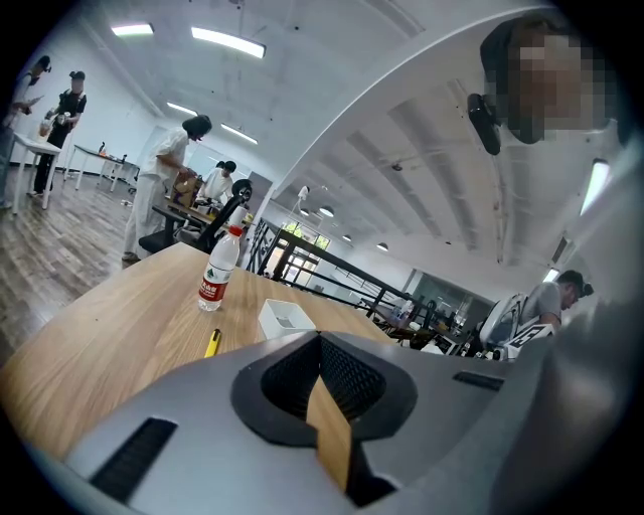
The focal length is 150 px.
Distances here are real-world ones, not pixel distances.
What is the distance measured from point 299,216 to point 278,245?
510.6 cm

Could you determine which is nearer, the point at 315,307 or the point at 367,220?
the point at 315,307

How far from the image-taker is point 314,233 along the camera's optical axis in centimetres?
604.3

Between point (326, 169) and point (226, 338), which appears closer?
point (226, 338)

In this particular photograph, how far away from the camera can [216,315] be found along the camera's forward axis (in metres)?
0.326

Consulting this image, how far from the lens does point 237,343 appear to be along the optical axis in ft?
0.941

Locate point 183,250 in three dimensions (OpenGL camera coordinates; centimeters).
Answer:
(-56.3, 2.8, -50.6)

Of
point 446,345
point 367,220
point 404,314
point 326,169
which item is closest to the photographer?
point 404,314

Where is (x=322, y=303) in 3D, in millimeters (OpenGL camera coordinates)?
(15, -258, -839)

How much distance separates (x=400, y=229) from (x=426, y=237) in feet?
3.390

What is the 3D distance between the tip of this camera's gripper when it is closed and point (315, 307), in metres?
0.649

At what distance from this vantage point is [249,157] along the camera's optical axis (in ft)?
14.158

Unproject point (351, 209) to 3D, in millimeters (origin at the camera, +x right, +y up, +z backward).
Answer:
(1276, 1931, -5862)

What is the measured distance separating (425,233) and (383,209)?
189.0 cm

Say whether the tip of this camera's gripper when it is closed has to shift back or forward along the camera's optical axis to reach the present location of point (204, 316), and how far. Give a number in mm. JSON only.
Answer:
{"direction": "forward", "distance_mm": 187}

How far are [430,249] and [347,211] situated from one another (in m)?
3.554

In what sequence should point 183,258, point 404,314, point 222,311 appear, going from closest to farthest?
point 222,311, point 183,258, point 404,314

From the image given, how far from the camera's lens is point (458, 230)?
3718 millimetres

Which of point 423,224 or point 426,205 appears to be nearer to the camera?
point 426,205

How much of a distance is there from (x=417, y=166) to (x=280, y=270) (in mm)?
3402

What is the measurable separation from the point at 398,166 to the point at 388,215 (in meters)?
3.266

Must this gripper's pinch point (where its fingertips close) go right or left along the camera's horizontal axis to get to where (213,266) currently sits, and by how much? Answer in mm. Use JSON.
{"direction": "left", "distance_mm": 246}

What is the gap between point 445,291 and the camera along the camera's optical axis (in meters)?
4.655

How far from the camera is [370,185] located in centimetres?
411.5

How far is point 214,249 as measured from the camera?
0.305 m

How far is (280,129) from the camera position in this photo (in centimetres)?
327.6

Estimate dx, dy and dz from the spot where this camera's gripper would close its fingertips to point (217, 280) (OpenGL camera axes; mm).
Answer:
(-243, 2, -201)
